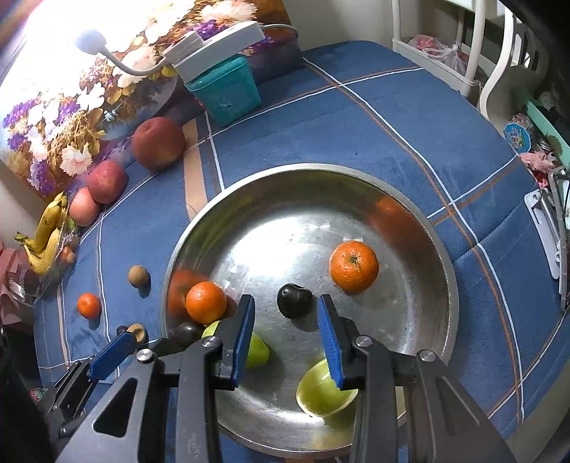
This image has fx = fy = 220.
more distant: the dark wrinkled fruit at 294,298 or the teal box: The teal box
the dark wrinkled fruit at 294,298 grasp width: 2.6 centimeters
lens-to-steel bowl distance: 19.3 centimeters
